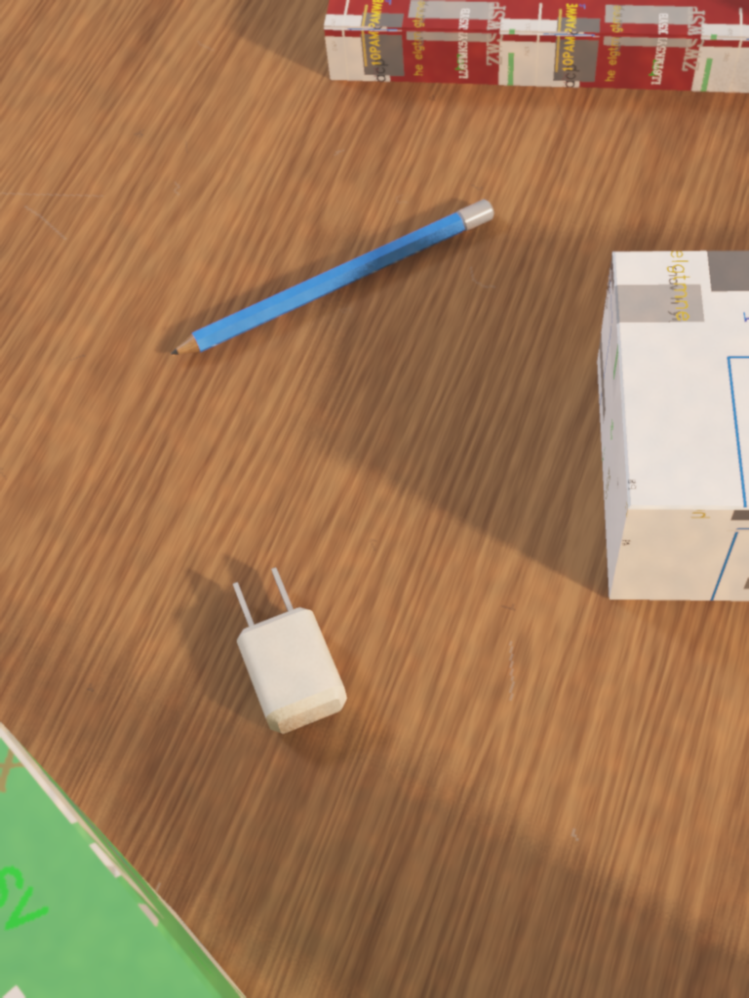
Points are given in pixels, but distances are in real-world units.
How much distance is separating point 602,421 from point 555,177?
0.115 metres

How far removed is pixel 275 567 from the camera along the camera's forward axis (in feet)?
1.298

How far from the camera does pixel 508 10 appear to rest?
0.494 metres

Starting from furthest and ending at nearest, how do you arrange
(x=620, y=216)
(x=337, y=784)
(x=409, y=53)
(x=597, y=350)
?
(x=409, y=53) → (x=620, y=216) → (x=597, y=350) → (x=337, y=784)

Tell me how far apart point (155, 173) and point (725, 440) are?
0.259 m

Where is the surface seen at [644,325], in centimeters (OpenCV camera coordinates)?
(7.9, -5.1, 37.5)

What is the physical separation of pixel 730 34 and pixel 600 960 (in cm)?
33.6

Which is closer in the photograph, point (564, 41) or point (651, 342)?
point (651, 342)

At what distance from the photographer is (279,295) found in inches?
17.89

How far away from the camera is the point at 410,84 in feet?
1.687

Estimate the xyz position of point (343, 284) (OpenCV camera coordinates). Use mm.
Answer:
(-11, -77, 459)

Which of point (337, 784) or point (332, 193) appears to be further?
point (332, 193)

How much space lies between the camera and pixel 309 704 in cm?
36.9

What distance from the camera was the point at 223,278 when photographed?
0.470 m

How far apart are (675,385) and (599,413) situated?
6.7 cm

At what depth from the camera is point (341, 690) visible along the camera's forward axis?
1.221ft

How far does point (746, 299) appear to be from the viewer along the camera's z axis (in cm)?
37.7

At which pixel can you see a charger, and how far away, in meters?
[290,667], 0.374 meters
